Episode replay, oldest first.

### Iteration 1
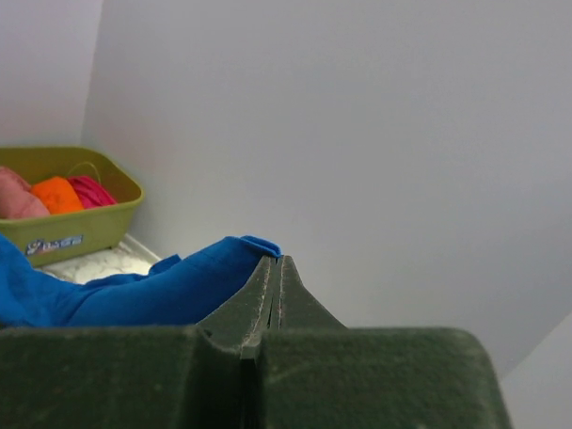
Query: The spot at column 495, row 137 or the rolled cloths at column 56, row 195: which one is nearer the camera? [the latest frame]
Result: The nearer one is the spot at column 495, row 137.
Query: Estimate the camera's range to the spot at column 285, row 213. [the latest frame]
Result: 83.6 centimeters, roughly.

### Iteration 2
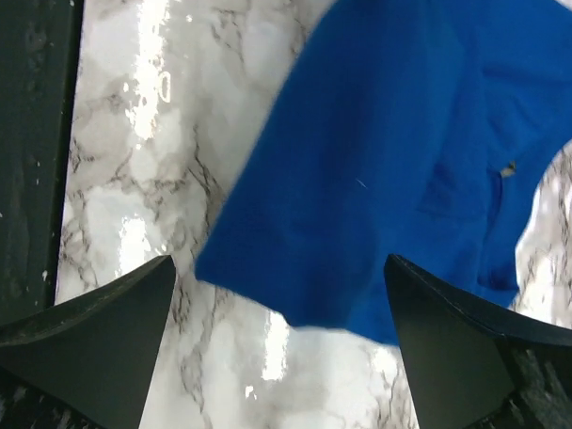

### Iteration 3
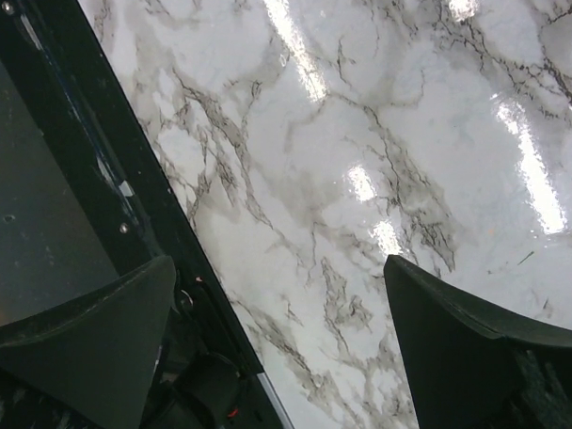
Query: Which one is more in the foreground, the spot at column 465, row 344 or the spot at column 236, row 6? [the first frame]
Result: The spot at column 465, row 344 is closer.
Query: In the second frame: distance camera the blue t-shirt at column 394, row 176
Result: Its depth is about 15.2 centimeters.
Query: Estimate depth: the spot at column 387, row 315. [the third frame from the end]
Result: The depth is 79.8 centimeters.
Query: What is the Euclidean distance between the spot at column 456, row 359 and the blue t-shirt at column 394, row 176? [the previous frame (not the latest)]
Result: Straight line: 8.4 centimeters.
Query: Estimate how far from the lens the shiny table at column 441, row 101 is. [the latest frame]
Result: 24.1 centimeters from the camera.
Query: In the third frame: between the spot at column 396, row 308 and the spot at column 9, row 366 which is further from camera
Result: Probably the spot at column 396, row 308.
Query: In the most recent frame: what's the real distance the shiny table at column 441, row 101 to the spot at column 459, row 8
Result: Just about 5.5 centimeters.
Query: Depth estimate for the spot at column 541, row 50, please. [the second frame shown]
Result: Depth: 21.0 centimeters.
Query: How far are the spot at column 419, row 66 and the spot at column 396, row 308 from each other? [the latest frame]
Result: It comes to 17.7 centimeters.
